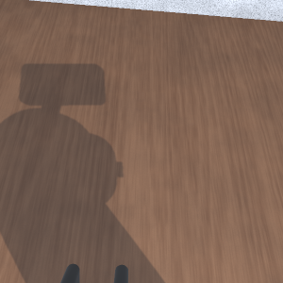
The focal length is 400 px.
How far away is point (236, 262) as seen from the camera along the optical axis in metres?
0.341

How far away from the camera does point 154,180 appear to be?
387mm

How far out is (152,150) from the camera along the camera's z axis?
1.346ft

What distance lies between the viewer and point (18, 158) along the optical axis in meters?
0.389

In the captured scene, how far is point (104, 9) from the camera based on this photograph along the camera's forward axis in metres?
0.569

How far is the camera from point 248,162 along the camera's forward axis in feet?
1.349

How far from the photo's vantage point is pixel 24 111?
42.9 cm
